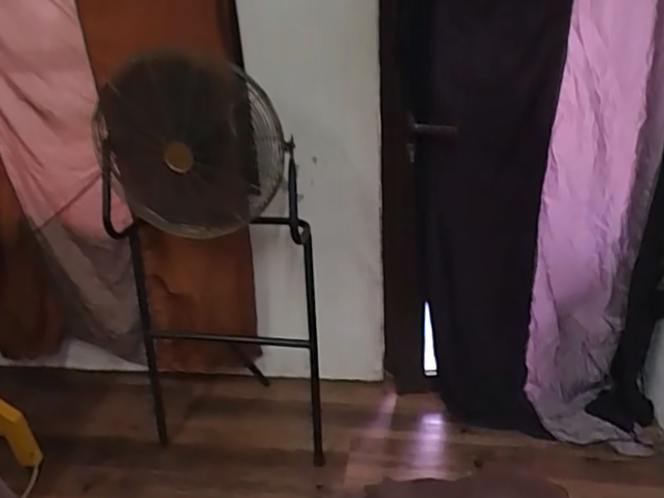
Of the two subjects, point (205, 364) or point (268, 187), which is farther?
point (205, 364)

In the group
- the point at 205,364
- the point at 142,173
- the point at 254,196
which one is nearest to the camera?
the point at 142,173

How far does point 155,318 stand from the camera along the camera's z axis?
182.2 cm

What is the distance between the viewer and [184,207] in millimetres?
1457

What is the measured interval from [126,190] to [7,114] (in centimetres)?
40.2

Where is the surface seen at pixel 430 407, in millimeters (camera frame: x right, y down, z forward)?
(343, 554, 2045)

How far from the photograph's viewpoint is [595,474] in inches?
71.70

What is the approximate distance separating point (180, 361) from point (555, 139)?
1.37m

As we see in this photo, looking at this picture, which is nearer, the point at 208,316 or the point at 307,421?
the point at 208,316

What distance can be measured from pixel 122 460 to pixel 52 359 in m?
0.62

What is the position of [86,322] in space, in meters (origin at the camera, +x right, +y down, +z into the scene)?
(-0.803, 0.239, 1.915)

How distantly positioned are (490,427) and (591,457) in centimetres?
32.7

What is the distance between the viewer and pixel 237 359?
198.2cm

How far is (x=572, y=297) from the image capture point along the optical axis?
1.94 metres

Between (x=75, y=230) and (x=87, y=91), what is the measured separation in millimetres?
478

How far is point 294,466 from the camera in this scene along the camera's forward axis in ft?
6.12

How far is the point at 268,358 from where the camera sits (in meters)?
2.09

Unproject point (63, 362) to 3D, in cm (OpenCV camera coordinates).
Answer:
(-105.8, 44.8, 230.5)

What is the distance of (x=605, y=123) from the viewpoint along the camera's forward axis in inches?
68.04

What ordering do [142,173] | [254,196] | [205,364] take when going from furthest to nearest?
[205,364] → [254,196] → [142,173]

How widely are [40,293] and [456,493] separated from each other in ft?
4.71

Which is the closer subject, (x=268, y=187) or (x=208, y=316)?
(x=268, y=187)

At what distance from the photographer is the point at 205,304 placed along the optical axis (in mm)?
1798
